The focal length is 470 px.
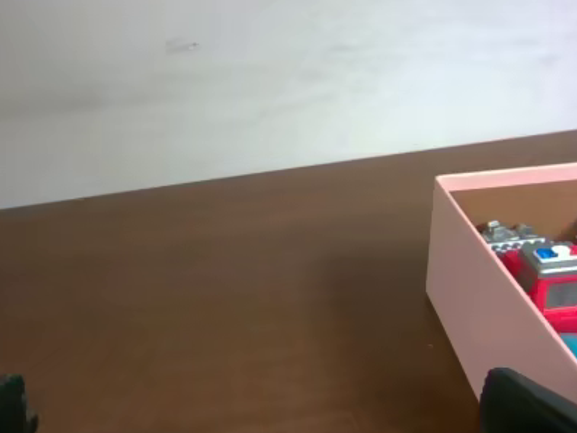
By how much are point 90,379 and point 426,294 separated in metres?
0.266

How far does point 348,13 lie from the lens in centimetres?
55.0

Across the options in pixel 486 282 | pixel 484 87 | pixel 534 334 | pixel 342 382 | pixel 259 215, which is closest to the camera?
pixel 534 334

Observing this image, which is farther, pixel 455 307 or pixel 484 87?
pixel 484 87

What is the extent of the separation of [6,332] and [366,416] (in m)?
0.303

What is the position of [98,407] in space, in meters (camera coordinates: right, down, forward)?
(-0.128, 0.129, 0.306)

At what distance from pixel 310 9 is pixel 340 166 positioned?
0.191m

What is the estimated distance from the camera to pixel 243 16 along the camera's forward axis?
1.760 feet

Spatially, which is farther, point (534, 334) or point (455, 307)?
point (455, 307)

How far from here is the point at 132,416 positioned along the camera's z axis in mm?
298

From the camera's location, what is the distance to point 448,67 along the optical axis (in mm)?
594

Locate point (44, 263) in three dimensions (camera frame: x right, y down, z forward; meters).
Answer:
(-0.253, 0.049, 0.471)

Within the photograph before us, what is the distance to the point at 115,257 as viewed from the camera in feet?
1.538

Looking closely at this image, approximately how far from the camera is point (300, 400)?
0.988ft

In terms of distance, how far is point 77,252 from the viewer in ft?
1.594

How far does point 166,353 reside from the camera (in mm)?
346

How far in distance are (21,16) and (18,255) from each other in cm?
26.2

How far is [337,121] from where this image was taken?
0.605 meters

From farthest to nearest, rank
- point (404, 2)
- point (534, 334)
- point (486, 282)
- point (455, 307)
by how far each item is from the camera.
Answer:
point (404, 2) → point (455, 307) → point (486, 282) → point (534, 334)

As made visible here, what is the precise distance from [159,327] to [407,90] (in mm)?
418

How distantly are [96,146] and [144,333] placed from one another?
303 millimetres

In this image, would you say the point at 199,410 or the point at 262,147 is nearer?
the point at 199,410

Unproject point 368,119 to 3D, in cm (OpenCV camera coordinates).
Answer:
(10.0, -12.2, 61.0)
